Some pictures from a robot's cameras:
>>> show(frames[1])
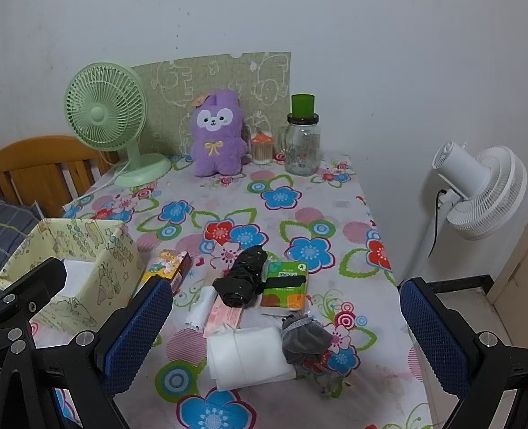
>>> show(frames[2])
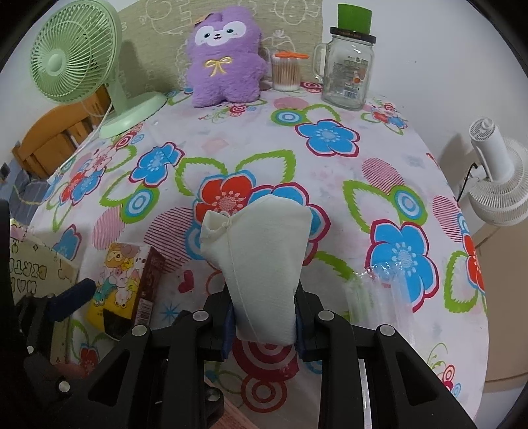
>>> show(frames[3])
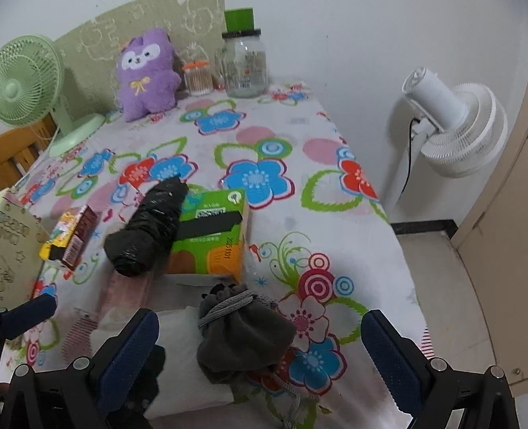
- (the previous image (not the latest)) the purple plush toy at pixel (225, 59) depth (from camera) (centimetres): 24.2
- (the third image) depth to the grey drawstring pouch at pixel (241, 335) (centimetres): 12.4
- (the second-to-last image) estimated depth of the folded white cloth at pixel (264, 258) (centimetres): 9.1
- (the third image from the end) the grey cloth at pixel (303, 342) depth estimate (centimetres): 28.1
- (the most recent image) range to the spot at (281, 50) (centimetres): 50.1
